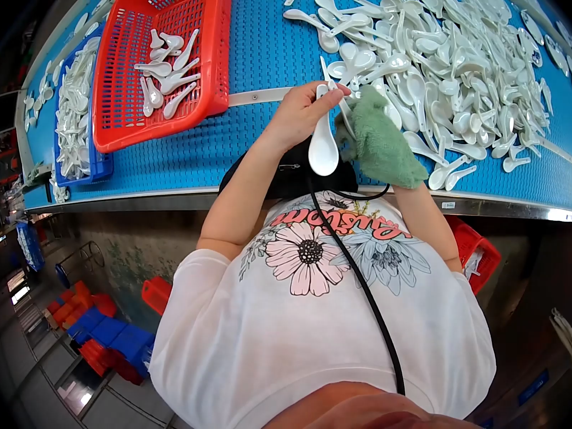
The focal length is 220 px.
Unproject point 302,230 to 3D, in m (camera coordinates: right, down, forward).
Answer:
(0.019, 0.019, 0.254)

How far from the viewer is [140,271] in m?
1.811

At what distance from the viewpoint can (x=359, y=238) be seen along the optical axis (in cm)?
25.0

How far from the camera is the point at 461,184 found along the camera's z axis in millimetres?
415

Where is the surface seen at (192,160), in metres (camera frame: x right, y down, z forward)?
(-0.238, -0.140, 0.514)

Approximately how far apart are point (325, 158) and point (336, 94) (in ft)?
0.301

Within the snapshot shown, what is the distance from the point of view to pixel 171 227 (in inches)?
69.35

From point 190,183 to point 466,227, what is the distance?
1230 mm

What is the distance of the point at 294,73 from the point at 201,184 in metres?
0.352

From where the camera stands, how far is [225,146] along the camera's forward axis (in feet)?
1.606

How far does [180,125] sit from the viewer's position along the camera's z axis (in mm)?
313

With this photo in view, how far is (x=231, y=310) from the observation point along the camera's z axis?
0.634 feet

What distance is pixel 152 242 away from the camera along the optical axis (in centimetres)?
176.7

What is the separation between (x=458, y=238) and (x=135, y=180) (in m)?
1.329

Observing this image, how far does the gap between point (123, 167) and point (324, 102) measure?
659 mm

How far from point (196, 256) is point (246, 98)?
36.2 centimetres

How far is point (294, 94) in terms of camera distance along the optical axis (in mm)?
246

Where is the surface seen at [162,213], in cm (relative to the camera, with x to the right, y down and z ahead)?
(-107.7, -1.5, 171.1)
